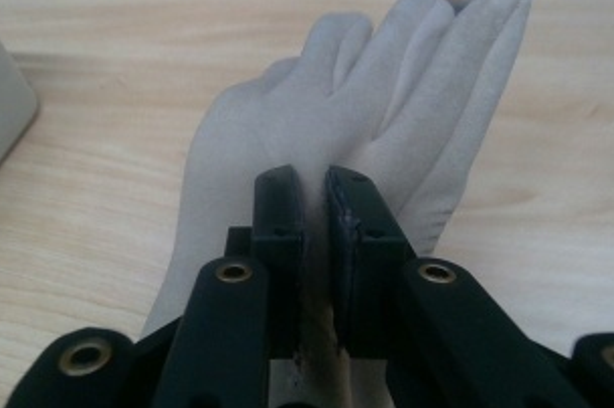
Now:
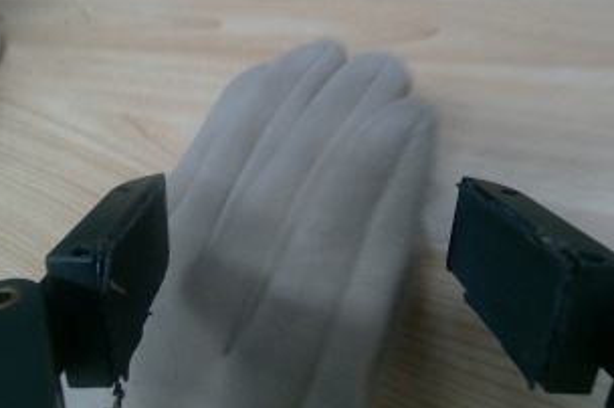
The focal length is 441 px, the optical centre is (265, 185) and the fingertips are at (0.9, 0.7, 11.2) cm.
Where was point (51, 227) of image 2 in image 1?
[134, 234]
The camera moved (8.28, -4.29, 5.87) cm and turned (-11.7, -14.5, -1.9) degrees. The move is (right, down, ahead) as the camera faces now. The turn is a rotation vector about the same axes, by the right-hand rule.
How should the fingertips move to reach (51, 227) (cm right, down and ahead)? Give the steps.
In image 1: (134, 234)
Lens distortion: small
Corrected for the turn = (134, 234) rotated by (11.7, 14.5, 1.9) degrees = (250, 141)
Disparity in x = 250 - 51 = 199 px
Pixels from centre = 250 - 265 = -15 px
Depth = (focal length · move right - pixels from centre · move ahead) / disparity = (441 · 8.28 - (-15) · 5.87) / 199 = (3651.48 - (-88.05)) / 199 = 3739.53 / 199 = 18.8 cm
Right of the camera = (x - centre x) · depth / focal length = (51 - 265) · 18.8 / 441 = -9.1 cm
Down from the camera = (y - centre y) · depth / focal length = (227 - 185) · 18.8 / 441 = 1.8 cm
Offset = (right, down, depth) - fingertips = (-9.1, 1.8, 18.8) - (0.9, 0.7, 11.2) = (-10.0, 1.1, 7.6) cm
If I closed now, would that point be between the fingertips? no
